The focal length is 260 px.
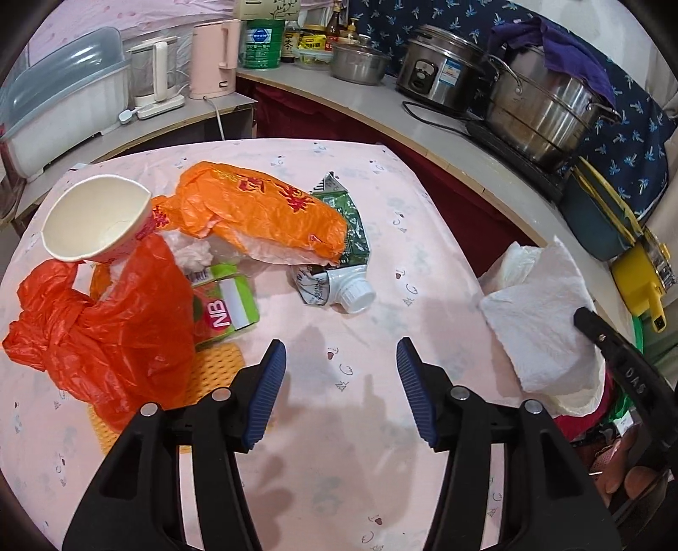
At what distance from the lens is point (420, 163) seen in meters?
0.426

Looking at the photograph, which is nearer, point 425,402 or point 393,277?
point 425,402

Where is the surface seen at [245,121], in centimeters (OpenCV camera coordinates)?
(-25.8, -42.0, 59.0)

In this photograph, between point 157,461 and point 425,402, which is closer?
point 157,461

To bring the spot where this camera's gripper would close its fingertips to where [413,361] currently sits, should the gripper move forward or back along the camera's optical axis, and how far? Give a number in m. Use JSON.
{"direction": "back", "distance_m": 0.032}

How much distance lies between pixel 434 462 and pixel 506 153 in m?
0.597

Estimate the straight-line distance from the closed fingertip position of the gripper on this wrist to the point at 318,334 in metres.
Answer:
0.072

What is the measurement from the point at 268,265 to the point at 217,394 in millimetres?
165

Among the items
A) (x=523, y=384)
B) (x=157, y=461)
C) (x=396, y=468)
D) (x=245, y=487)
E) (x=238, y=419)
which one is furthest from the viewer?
(x=523, y=384)

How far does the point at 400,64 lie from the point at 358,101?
25.51 inches

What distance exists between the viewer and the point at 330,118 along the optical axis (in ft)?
1.737

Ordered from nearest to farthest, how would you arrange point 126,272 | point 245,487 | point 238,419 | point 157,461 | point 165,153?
point 157,461 → point 238,419 → point 126,272 → point 245,487 → point 165,153

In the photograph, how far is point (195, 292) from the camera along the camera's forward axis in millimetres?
167

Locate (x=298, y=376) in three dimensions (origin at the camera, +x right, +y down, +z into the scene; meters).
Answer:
(-0.029, 0.073, 0.176)

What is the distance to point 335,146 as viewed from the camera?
0.384 meters

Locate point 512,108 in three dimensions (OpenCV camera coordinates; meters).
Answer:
(0.383, -0.368, 0.393)

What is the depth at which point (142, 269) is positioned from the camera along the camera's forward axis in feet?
0.344

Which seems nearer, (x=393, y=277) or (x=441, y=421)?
(x=441, y=421)

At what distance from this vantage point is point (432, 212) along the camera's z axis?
32.0cm

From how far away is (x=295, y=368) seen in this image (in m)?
0.179

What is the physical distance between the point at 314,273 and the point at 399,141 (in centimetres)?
35.1

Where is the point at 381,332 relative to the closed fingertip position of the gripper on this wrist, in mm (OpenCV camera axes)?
(34, 13, 79)

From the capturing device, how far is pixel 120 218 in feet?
0.369

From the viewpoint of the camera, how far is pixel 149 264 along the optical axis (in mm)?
110

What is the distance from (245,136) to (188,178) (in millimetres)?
606

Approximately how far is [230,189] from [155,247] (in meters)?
0.062

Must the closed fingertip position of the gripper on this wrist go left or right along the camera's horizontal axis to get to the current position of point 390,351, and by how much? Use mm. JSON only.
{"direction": "right", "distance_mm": 42}
